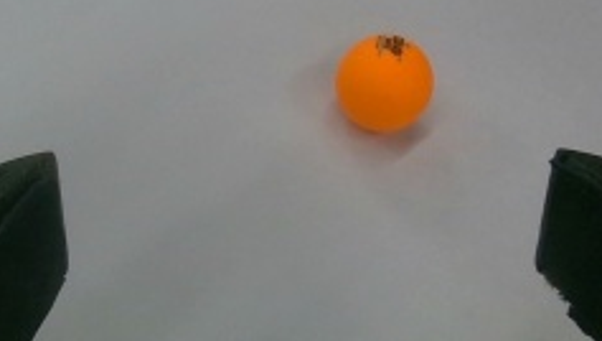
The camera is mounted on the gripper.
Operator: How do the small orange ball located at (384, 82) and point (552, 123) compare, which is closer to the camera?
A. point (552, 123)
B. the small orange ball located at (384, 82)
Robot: B
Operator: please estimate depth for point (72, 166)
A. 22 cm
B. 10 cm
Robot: A
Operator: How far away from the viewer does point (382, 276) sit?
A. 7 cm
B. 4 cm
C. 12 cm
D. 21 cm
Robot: D
